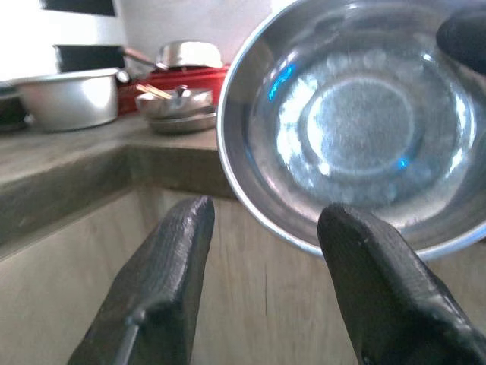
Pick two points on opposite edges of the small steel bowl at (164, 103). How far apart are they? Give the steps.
True size ≈ 14.7 cm
Edge pixels: (136, 106), (212, 99)
Size in pixels = √((212 − 136)² + (106 − 99)²) = 76 px
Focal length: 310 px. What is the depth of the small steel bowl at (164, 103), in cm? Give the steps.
Distance from the camera = focal length × true size ÷ size in pixels = 310 × 14.7 ÷ 76 = 60.0 cm
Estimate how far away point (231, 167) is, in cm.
15.3
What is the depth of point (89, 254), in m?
0.51
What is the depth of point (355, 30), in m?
0.17
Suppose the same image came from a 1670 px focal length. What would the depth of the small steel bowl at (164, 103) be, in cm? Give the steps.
Distance from the camera = focal length × true size ÷ size in pixels = 1670 × 14.7 ÷ 76 = 323.0 cm
